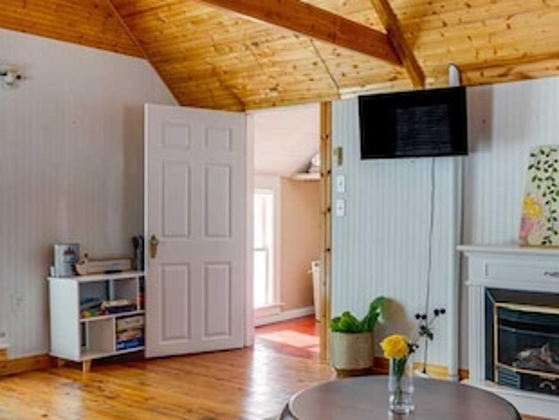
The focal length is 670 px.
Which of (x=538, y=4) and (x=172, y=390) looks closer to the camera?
(x=538, y=4)

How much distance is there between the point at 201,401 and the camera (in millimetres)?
4539

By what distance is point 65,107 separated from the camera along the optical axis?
5852mm

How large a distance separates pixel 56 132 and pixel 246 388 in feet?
8.62

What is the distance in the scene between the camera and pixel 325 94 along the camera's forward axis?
5.66 meters

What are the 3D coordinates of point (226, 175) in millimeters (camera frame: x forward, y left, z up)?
(6251, 460, 310)

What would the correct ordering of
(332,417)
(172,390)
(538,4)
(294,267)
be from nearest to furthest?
(332,417)
(538,4)
(172,390)
(294,267)

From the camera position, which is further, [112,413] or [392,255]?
[392,255]

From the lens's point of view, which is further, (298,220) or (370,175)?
(298,220)

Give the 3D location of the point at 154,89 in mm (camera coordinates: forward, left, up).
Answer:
(6479, 1126, 1117)

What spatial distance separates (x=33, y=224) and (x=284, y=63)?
2372 mm

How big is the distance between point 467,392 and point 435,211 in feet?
6.70

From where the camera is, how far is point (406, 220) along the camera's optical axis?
199 inches

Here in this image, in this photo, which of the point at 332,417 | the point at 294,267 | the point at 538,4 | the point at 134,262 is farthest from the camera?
the point at 294,267

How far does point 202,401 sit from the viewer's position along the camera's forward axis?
179 inches

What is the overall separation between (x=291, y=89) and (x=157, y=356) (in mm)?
2531

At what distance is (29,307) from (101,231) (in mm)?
839

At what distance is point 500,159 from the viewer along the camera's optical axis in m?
4.59

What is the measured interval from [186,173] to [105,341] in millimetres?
1538

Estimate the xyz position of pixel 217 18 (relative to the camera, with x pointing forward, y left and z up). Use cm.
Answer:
(550, 47, 152)

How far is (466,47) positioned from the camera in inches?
181

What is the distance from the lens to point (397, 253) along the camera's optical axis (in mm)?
5130

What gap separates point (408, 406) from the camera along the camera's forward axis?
281cm
